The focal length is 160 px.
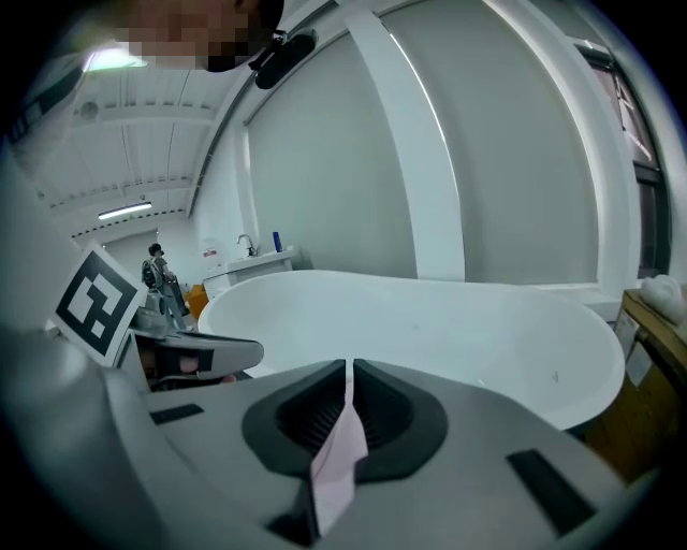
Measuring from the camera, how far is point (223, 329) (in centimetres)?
49.0

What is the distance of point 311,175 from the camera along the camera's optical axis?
1.05m

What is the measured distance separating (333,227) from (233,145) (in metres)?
1.71

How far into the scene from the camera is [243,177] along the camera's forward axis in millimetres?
1466

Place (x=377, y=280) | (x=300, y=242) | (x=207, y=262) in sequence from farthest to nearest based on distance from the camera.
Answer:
(x=207, y=262) → (x=300, y=242) → (x=377, y=280)

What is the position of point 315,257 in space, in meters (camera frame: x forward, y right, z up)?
(1.255, -0.244, 0.186)

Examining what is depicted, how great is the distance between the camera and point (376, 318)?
0.78 meters

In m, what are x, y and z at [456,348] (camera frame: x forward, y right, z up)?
(0.572, 0.461, -0.281)

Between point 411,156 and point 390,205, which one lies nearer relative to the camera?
point 411,156

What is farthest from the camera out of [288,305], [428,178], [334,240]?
[334,240]

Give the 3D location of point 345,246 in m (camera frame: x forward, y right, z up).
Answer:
(1.070, -0.006, 0.230)

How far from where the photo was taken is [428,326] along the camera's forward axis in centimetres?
64.5

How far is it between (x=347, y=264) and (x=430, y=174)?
723 millimetres

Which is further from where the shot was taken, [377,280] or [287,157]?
[287,157]

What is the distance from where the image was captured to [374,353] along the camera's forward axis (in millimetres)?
776

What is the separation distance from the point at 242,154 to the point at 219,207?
2.876ft

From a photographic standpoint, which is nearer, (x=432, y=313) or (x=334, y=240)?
(x=432, y=313)

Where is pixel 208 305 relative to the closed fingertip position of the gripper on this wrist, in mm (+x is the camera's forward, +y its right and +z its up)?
(379, -494, -37)

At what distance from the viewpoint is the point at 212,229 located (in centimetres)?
229.7

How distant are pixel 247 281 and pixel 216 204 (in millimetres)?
2212

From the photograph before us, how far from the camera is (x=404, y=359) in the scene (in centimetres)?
69.6

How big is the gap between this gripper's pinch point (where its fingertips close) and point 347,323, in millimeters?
778

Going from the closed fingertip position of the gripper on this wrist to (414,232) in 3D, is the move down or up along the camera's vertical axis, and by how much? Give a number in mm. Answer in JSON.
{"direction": "up", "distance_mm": 267}

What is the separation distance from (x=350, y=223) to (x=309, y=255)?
1.491 ft

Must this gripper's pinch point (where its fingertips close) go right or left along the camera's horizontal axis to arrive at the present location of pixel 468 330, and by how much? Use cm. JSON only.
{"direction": "right", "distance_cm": 50.2}

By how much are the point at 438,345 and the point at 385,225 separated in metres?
0.67

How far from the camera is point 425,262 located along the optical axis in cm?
67.4
